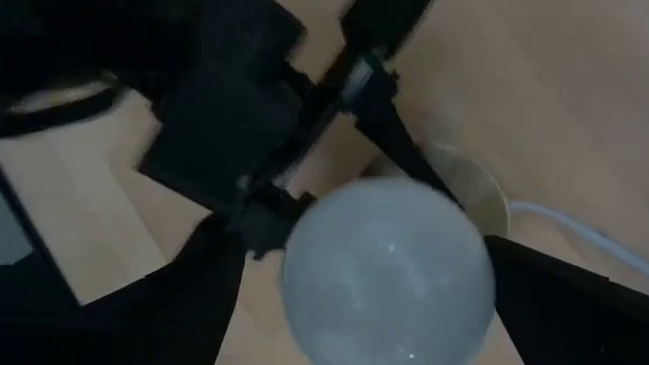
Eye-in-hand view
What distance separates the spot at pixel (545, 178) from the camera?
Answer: 20.6 cm
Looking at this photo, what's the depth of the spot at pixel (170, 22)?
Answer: 10.3 cm
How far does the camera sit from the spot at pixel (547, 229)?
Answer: 20.8 cm
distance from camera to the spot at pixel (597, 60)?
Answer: 19.3 cm
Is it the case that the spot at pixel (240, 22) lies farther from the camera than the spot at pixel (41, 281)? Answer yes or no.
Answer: No
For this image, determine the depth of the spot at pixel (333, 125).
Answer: 24.5 cm
